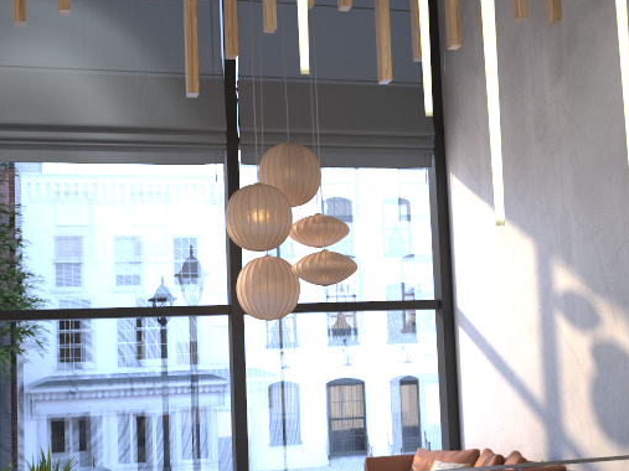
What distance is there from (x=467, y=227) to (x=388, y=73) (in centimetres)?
278

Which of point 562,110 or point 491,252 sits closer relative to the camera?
point 562,110

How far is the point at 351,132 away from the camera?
9391mm

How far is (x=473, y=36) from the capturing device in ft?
29.4

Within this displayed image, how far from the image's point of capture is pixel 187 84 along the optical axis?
6.33 m

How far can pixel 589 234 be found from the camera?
6.99 meters

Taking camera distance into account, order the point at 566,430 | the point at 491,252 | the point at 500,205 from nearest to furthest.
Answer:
the point at 500,205
the point at 566,430
the point at 491,252

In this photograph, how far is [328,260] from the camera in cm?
769

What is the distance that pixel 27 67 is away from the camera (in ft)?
29.3

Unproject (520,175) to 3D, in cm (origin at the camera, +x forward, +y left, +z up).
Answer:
(806, -152, 45)

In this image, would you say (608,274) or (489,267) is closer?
(608,274)

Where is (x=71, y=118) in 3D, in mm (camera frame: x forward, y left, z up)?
(8887, 1897, 918)

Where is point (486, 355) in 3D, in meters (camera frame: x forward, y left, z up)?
(8.70, -1.38, -0.96)

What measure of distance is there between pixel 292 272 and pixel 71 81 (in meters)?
2.46

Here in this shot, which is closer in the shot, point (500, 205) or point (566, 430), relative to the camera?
point (500, 205)

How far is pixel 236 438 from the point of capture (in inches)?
349

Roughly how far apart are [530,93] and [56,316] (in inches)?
158

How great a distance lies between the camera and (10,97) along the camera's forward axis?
29.0 ft

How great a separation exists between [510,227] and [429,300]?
4.77 ft

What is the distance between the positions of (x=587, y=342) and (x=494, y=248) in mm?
1670

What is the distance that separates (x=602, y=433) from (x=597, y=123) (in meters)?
1.97

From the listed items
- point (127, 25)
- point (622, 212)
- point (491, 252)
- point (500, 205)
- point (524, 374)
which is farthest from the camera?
point (127, 25)

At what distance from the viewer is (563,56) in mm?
7353
